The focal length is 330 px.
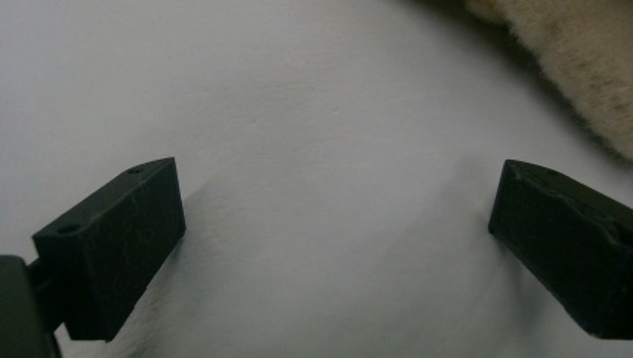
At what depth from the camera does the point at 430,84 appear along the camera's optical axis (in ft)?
0.401

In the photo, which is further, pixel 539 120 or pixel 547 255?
pixel 539 120

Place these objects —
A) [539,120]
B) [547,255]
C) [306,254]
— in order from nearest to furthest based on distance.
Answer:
[547,255] → [306,254] → [539,120]

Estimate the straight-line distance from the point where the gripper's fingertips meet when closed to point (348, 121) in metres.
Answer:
0.023

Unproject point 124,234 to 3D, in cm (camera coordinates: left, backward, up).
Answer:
(3.8, -6.4, -1.1)

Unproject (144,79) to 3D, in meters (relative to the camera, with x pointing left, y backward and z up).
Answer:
(0.065, -0.121, 0.037)

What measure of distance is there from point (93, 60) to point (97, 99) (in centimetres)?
1.9

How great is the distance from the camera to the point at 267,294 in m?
0.091

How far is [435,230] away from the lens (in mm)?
99

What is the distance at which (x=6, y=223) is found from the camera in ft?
0.322

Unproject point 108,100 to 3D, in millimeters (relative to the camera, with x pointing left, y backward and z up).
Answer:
(75, -116, 28)

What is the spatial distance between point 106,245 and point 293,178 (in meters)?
0.057

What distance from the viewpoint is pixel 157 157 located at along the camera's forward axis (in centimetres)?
10.8

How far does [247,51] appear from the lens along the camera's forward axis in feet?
0.417

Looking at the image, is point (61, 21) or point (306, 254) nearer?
point (306, 254)

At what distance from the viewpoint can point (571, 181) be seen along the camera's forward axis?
7.1 cm

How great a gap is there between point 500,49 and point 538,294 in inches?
3.70

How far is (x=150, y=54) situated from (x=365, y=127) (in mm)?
88

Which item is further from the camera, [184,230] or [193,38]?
[193,38]

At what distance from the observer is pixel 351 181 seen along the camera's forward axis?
0.345 feet

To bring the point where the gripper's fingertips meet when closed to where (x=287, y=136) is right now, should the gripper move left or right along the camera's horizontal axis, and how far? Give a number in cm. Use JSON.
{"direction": "left", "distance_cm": 2.0}

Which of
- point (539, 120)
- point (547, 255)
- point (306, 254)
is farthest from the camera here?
point (539, 120)

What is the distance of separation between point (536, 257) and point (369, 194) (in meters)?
0.047

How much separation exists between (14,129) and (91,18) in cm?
5.5

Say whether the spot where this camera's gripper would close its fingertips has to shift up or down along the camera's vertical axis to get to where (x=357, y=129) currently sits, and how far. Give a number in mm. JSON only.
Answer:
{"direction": "up", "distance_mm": 20}

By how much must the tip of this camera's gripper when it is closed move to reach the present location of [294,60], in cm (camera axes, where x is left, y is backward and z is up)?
(1.8, -1.4, 4.8)

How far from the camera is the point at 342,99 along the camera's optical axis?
0.388 ft
